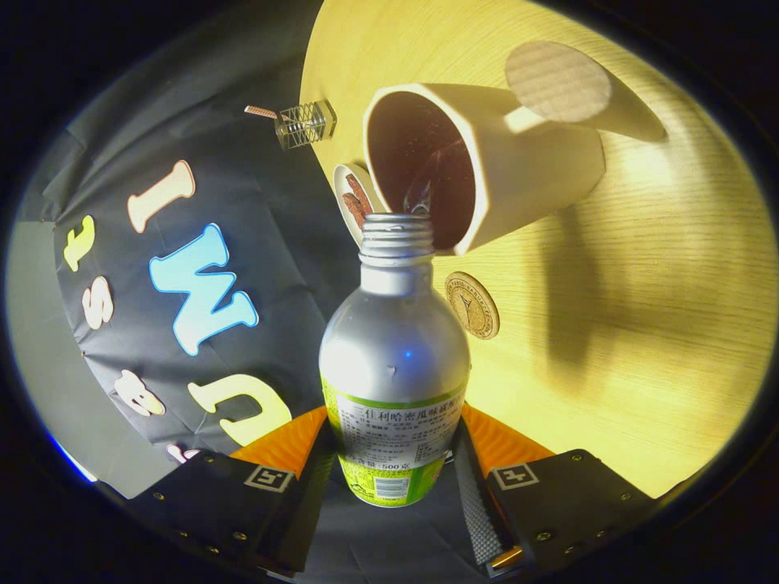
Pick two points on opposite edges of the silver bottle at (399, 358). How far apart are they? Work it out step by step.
Physical size ~ 5.8 cm
Endpoints: (319, 370), (468, 348)
Size in the image = sqrt((468 - 319)**2 + (370 - 348)**2) = 151 px
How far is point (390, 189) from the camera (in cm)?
12.9
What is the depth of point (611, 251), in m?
0.144
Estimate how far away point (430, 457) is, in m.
0.105
